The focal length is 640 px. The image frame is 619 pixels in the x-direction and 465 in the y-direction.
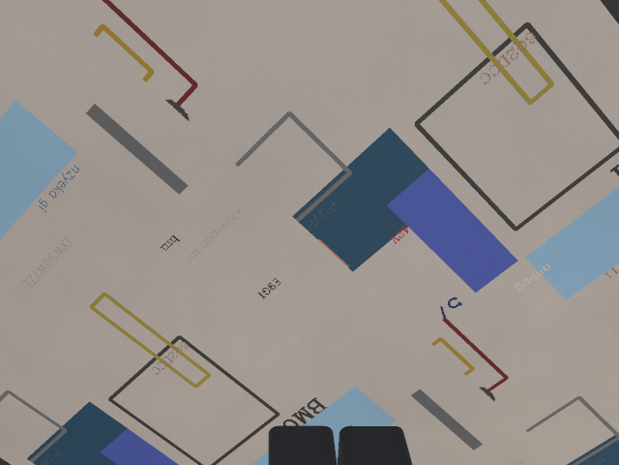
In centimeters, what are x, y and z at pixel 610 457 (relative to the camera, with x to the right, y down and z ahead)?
(9.3, 6.9, 20.1)

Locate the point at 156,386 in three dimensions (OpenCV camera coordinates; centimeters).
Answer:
(-4.5, 4.5, 18.7)

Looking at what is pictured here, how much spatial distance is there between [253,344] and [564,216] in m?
0.090

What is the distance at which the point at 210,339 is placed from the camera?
180mm

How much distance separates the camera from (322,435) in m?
0.093

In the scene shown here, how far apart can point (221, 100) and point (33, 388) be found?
0.106 m

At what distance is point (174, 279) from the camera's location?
172 mm

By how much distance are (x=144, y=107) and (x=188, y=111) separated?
1.0 centimetres

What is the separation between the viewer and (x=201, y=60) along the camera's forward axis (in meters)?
0.147

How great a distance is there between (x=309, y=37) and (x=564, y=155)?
0.068 m

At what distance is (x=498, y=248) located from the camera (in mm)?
169

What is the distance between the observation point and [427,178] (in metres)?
0.160

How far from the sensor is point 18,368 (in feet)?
0.604

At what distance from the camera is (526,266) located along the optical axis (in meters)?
0.171

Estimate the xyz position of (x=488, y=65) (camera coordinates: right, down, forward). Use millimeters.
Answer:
(41, -38, 149)

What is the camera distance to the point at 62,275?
171mm

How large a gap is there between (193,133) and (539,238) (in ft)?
0.303
